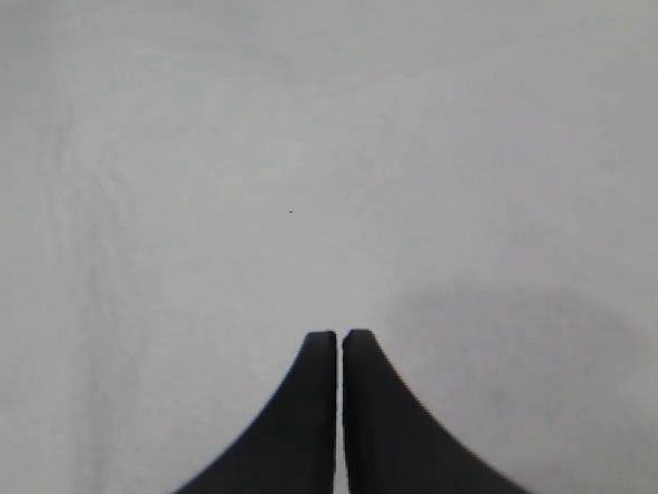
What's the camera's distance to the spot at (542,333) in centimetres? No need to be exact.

Approx. 22 cm

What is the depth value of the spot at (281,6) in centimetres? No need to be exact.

Approx. 38 cm

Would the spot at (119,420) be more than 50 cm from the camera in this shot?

Nope

